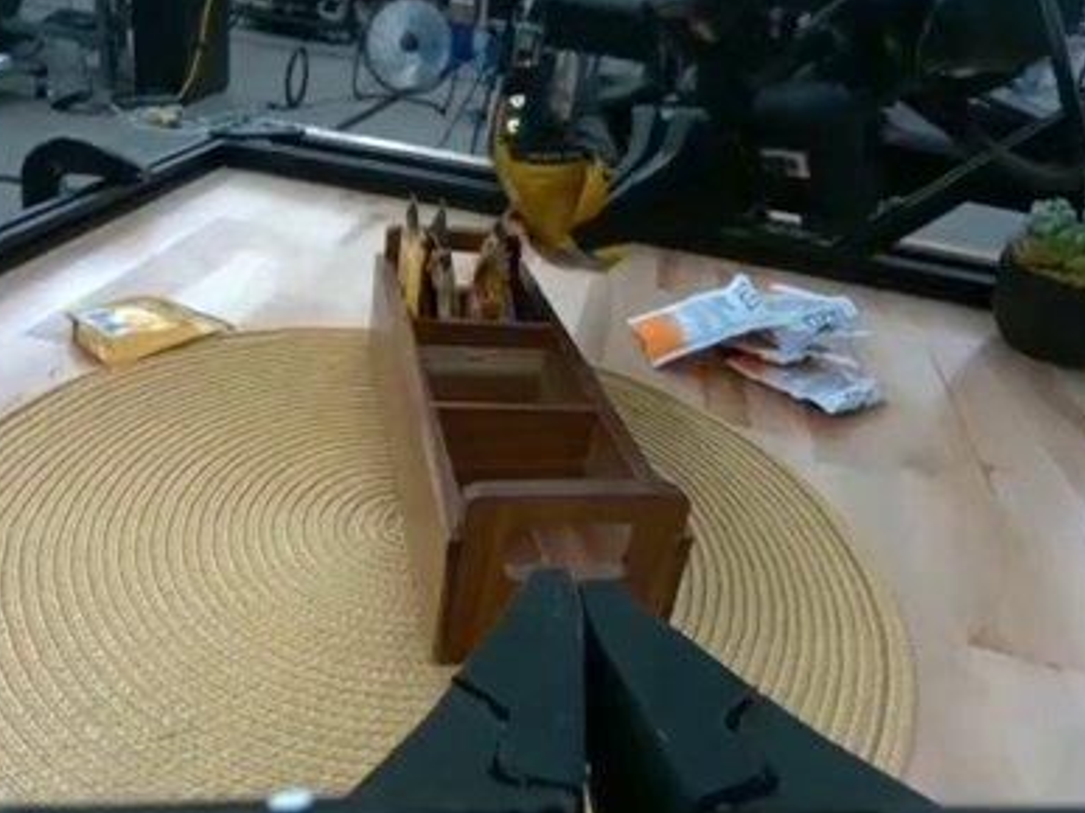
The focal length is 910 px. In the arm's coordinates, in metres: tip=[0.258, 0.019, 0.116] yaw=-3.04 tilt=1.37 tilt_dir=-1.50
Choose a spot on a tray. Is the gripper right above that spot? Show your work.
Tray: pixel (511, 424)
Going straight down, the gripper lands: below the image
Error right in the image ≈ 0.004 m
Error up in the image ≈ 0.210 m
Image right, in the arm's axes = (cos(yaw), sin(yaw)) = (cos(-3.04), sin(-3.04)) = (-0.995, -0.101)
Image up, in the arm's axes = (-sin(yaw), cos(yaw)) = (0.101, -0.995)
Move = error right × image right + error up × image up = 0.004 × (-0.995, -0.101) + 0.210 × (0.101, -0.995) = (0.017, -0.209) m
Target = tip + move = (0.258, 0.019) + (0.017, -0.209) = (0.275, -0.190) m
Length of the move = √(0.017² + (-0.209)²) = 0.210 m
Lined up (within 0.02 m)? 0.210 ≥ 0.02, so no
